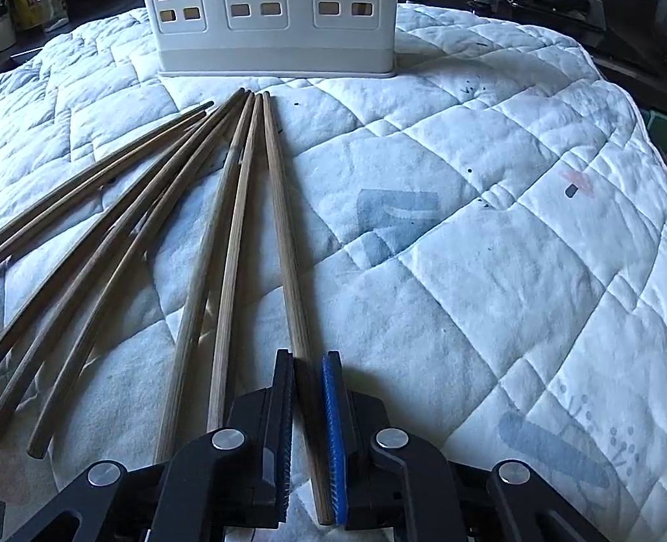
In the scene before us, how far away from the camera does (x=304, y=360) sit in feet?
0.424

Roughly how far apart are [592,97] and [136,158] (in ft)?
1.170

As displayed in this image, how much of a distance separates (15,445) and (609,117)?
0.416m

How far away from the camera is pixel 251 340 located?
138 mm

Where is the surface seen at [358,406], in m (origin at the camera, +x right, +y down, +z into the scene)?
(0.006, 0.033, 0.094)

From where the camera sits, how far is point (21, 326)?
0.421 ft

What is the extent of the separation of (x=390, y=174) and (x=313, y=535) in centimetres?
16.1

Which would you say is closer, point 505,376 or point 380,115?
point 505,376

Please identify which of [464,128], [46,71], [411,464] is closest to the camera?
[411,464]

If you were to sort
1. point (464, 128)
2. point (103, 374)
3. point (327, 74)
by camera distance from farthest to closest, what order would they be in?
point (327, 74), point (464, 128), point (103, 374)

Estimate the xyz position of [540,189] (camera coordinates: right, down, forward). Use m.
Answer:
(0.112, -0.043, 0.191)

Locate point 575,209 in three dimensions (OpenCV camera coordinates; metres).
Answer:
(0.129, -0.032, 0.182)

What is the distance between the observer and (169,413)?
0.114m

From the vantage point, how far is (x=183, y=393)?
0.395 ft

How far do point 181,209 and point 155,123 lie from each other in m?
0.098

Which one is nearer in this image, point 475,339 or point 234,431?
point 234,431

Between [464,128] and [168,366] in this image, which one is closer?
[168,366]

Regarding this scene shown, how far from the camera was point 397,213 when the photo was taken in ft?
0.585

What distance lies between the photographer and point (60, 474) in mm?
99

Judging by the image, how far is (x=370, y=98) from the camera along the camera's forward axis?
9.64 inches

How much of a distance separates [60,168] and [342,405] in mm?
228

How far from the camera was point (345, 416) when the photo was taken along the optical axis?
0.284 ft
